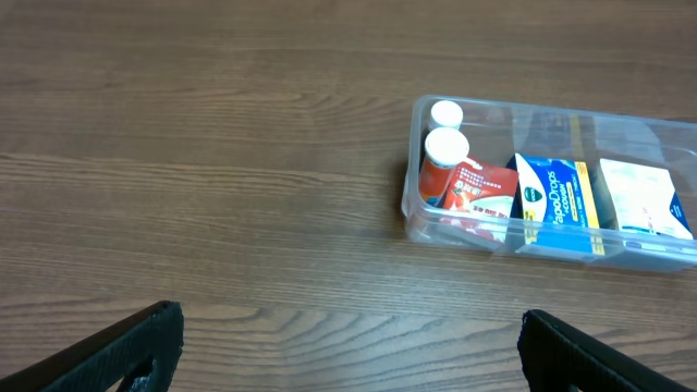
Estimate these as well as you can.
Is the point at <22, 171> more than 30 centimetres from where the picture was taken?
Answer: yep
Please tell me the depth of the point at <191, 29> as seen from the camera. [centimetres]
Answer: approx. 53.1 centimetres
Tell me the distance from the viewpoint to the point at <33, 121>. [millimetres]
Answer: approx. 446 millimetres
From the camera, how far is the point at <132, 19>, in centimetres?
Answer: approx. 53.9 centimetres
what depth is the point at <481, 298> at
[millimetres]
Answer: approx. 363 millimetres
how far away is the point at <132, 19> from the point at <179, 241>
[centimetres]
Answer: approx. 38.9 centimetres
